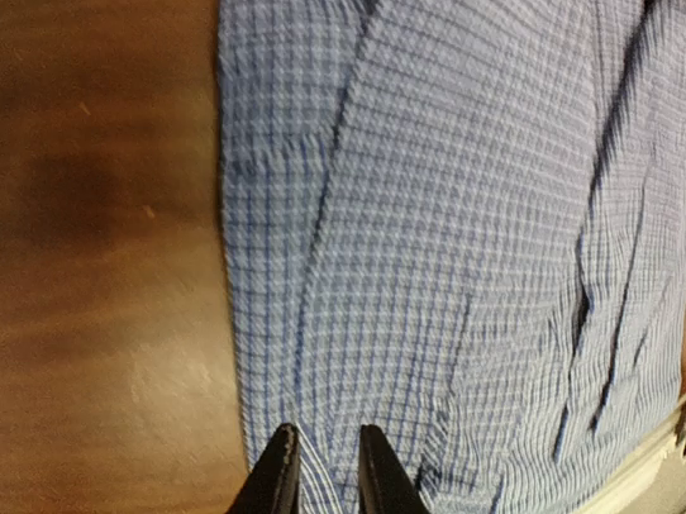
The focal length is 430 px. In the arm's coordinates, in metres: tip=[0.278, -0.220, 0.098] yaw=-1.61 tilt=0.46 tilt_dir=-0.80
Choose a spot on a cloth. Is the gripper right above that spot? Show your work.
Cloth: at (461, 86)
Going straight down, the gripper lands at: (266, 335)
Offset right in the picture ≈ 0.088 m
Offset up in the picture ≈ 0.106 m
Picture right, in the arm's axes = (cos(yaw), sin(yaw)) = (cos(-1.61), sin(-1.61)) = (-0.039, -0.999)
Picture up, in the arm's axes = (-sin(yaw), cos(yaw)) = (0.999, -0.039)
Move = offset right × picture right + offset up × picture up = 0.088 × (-0.039, -0.999) + 0.106 × (0.999, -0.039) = (0.102, -0.092) m
Goal = tip + move = (0.278, -0.220) + (0.102, -0.092) = (0.380, -0.312) m
Distance to move = √(0.102² + (-0.092)²) = 0.137 m
Lined up (within 0.02 m)? 0.137 ≥ 0.02, so no
